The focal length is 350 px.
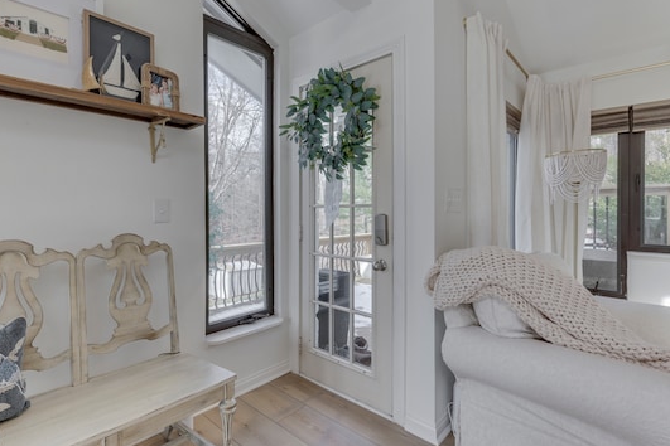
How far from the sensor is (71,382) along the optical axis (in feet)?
4.52

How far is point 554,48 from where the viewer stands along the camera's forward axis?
282 cm

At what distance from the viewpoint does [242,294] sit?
2329 mm

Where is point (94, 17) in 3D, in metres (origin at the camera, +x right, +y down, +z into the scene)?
(-1.01, -0.86, 1.40)

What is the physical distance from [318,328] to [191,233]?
1.06m

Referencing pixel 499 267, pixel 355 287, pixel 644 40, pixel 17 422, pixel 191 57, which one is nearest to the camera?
pixel 17 422

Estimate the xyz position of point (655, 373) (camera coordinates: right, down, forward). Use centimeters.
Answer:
(97, 46, 114)

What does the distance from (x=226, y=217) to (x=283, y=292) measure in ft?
2.25

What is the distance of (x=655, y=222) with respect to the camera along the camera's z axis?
2.78 m

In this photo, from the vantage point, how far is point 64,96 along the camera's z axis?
1250 mm

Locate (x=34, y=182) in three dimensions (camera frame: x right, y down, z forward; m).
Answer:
(-1.20, -0.16, 1.35)

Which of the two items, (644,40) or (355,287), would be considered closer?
(355,287)

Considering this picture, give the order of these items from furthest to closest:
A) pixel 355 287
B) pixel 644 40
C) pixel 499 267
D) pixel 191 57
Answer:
1. pixel 644 40
2. pixel 355 287
3. pixel 191 57
4. pixel 499 267

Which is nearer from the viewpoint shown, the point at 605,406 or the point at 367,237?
the point at 605,406

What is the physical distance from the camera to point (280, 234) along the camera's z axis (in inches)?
95.9

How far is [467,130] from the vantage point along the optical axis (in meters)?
2.02

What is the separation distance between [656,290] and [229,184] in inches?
125

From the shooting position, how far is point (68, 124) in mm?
1420

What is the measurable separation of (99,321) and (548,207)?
10.1 feet

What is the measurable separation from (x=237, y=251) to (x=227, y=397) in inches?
40.0

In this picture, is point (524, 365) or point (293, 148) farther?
point (293, 148)

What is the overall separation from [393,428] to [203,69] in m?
2.21

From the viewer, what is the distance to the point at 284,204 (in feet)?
8.00
